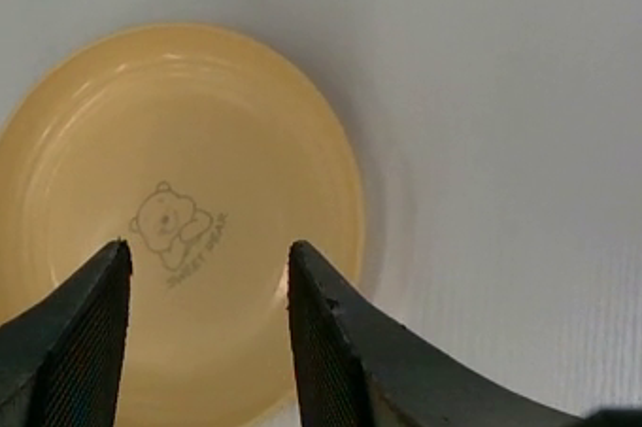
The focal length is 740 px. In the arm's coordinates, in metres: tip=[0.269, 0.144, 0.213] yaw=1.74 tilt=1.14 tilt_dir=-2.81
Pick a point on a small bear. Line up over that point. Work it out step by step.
Small bear: at (170, 220)
Going straight down, the gripper lands at: (357, 294)
Error right in the picture ≈ -0.089 m
Error up in the picture ≈ 0.038 m
Picture right, in the arm's axes = (cos(yaw), sin(yaw)) = (cos(1.74), sin(1.74)) = (-0.168, 0.986)
Picture up, in the arm's axes = (-sin(yaw), cos(yaw)) = (-0.986, -0.168)
Move = error right × picture right + error up × picture up = -0.089 × (-0.168, 0.986) + 0.038 × (-0.986, -0.168) = (-0.023, -0.094) m
Goal = tip + move = (0.269, 0.144) + (-0.023, -0.094) = (0.246, 0.050) m
Distance to move = √((-0.023)² + (-0.094)²) = 0.097 m
Lined up before the move (within 0.02 m)? 0.097 ≥ 0.02, so no
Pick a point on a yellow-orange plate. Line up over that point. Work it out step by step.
Yellow-orange plate: at (174, 138)
Going straight down, the gripper lands at: (357, 294)
Error right in the picture ≈ -0.086 m
Error up in the picture ≈ 0.078 m
Picture right, in the arm's axes = (cos(yaw), sin(yaw)) = (cos(1.74), sin(1.74)) = (-0.168, 0.986)
Picture up, in the arm's axes = (-sin(yaw), cos(yaw)) = (-0.986, -0.168)
Move = error right × picture right + error up × picture up = -0.086 × (-0.168, 0.986) + 0.078 × (-0.986, -0.168) = (-0.062, -0.098) m
Goal = tip + move = (0.269, 0.144) + (-0.062, -0.098) = (0.207, 0.046) m
Distance to move = √((-0.062)² + (-0.098)²) = 0.116 m
Lined up before the move (within 0.02 m)? 0.116 ≥ 0.02, so no
